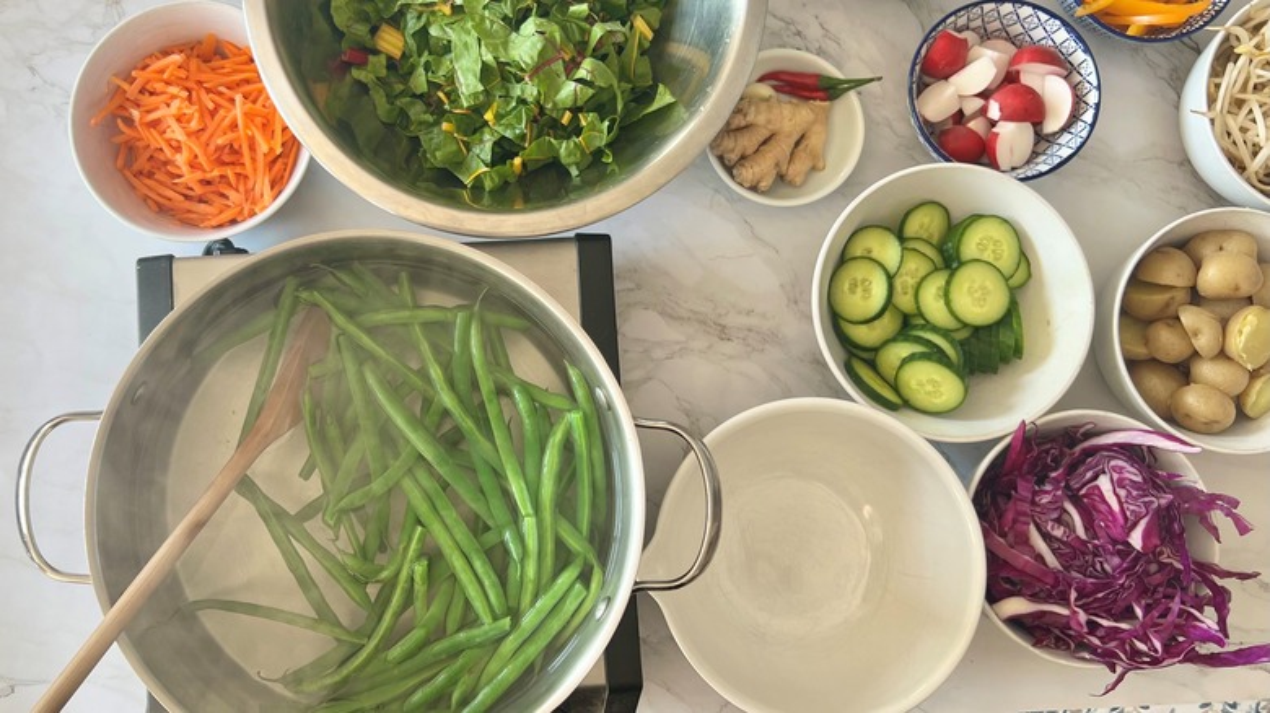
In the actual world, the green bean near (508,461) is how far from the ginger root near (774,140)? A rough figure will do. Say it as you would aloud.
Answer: twenty-five centimetres
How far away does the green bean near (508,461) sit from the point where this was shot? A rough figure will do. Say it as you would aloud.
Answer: sixty-nine centimetres
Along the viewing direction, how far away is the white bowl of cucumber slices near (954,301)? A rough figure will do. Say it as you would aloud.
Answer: seventy-six centimetres
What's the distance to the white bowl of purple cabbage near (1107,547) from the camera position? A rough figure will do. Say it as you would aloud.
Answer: seventy-four centimetres
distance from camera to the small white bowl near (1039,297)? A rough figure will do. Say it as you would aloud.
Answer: seventy-eight centimetres
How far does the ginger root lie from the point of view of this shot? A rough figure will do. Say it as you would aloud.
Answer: seventy-eight centimetres
